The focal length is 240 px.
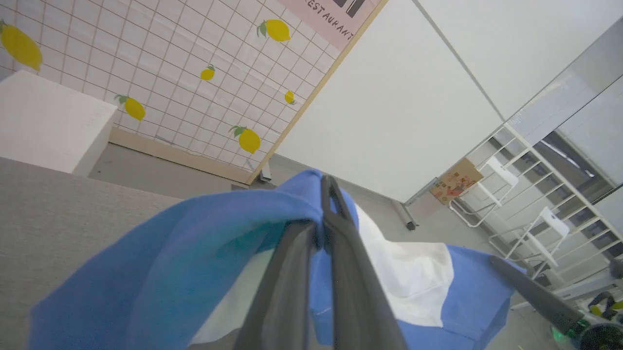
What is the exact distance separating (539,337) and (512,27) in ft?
7.17

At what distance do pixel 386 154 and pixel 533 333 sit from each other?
6.123 ft

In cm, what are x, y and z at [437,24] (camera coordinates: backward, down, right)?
(-94.2, -57.3, 51.2)

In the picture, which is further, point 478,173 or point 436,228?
point 478,173

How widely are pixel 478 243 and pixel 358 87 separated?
7.499ft

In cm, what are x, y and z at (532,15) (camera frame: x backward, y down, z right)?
(-100.3, -67.2, 99.2)

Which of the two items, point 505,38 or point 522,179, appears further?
point 522,179

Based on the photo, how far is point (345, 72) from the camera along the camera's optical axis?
3.193ft

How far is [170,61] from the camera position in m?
0.63

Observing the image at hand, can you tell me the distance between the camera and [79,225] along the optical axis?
0.23 metres

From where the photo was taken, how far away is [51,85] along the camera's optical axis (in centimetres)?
58.2

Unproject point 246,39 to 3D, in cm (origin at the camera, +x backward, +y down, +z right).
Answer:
(-63.3, -33.8, -16.9)

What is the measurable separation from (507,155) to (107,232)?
127.52 inches

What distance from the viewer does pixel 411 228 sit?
5.646ft

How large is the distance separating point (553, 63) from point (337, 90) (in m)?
1.22

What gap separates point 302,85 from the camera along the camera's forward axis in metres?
0.75

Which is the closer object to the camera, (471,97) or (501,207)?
(471,97)

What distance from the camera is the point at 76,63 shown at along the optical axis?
581 mm

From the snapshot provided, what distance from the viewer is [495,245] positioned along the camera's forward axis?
262.9 cm

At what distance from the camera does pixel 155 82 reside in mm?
655

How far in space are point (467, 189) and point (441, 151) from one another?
73.89 inches

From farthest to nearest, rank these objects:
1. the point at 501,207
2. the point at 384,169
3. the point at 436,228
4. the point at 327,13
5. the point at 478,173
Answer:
the point at 501,207, the point at 478,173, the point at 436,228, the point at 384,169, the point at 327,13

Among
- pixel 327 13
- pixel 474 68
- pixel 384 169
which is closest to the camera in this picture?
pixel 327 13
